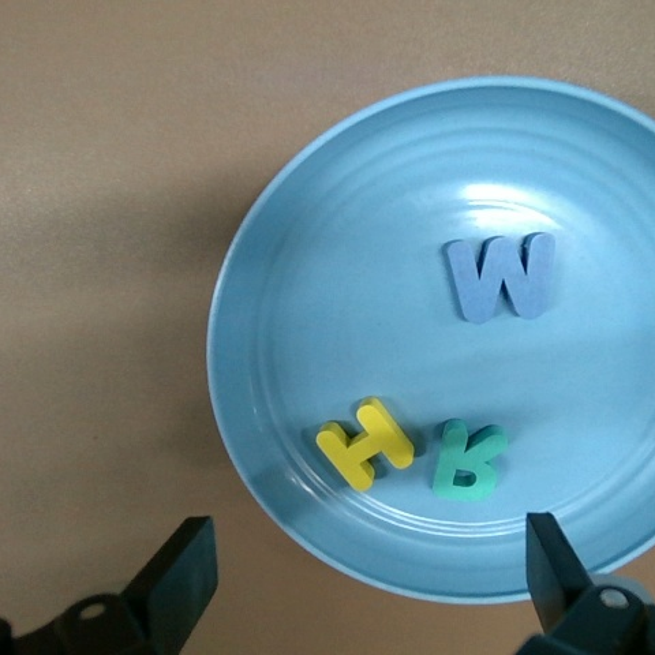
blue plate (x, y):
x=281, y=246
